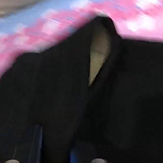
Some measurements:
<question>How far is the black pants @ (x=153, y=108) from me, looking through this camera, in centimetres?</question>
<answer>13.8 cm</answer>
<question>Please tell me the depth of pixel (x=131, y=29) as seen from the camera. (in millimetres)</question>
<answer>218 mm</answer>
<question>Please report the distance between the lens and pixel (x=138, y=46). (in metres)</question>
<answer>0.179 m</answer>
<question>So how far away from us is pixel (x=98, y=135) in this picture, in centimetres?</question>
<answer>14.2 cm</answer>
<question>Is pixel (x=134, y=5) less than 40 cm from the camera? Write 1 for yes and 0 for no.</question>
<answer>1</answer>
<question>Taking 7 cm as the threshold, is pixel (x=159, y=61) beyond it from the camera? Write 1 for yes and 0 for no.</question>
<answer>1</answer>
